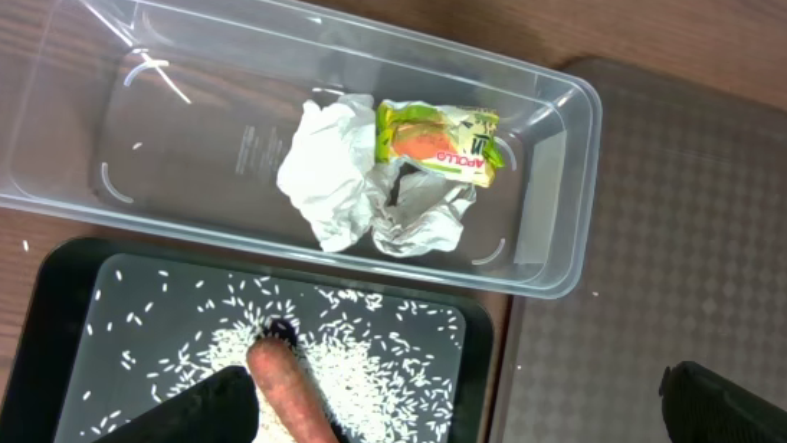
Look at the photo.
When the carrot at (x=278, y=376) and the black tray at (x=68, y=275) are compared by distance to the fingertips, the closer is the carrot.
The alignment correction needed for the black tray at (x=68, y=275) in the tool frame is 24.1 cm left and 8.3 cm down.
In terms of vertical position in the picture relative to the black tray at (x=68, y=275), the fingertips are further down.
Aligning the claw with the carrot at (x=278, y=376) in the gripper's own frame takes 11.1 cm left and 14.2 cm down.
